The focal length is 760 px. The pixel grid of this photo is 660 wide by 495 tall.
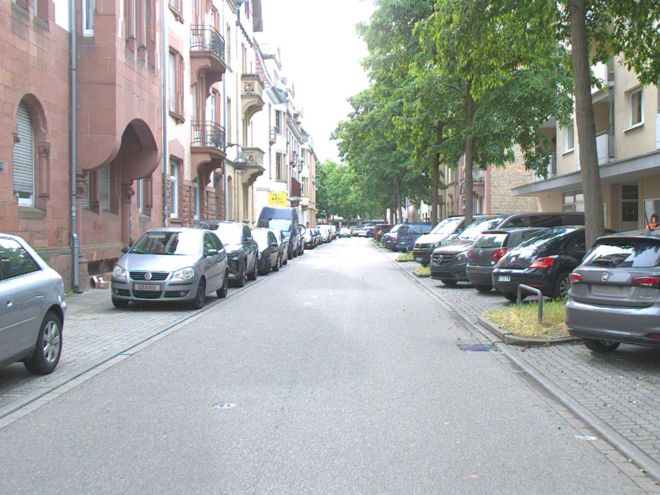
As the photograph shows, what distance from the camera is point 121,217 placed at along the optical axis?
21152 mm

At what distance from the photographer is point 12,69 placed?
14.5m

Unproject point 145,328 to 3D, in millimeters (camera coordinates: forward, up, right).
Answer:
(11490, -1142, -2709)

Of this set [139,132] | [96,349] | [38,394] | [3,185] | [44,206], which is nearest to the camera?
[38,394]

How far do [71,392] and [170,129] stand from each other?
20305 mm

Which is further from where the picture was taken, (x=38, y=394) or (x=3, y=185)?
(x=3, y=185)

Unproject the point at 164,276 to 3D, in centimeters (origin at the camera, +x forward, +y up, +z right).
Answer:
(1408, -50, -299)

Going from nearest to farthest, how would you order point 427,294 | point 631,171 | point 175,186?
point 427,294 → point 631,171 → point 175,186

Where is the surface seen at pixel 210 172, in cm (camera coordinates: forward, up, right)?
(3263, 304, -501)

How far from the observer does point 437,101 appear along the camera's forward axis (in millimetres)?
27860

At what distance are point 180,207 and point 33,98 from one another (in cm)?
1303

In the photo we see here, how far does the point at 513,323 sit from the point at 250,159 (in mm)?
31935

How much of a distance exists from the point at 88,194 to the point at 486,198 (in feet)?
113

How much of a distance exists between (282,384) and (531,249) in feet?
27.9

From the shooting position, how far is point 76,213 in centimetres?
1746

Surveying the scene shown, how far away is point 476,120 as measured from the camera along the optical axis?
81.2 feet

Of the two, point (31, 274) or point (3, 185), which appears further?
point (3, 185)

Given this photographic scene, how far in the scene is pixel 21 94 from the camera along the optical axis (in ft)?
48.9

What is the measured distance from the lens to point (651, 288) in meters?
7.97

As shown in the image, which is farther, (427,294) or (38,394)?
(427,294)

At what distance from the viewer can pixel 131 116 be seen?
18490mm

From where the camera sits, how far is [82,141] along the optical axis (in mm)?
17418

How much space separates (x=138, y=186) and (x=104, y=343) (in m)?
14.6
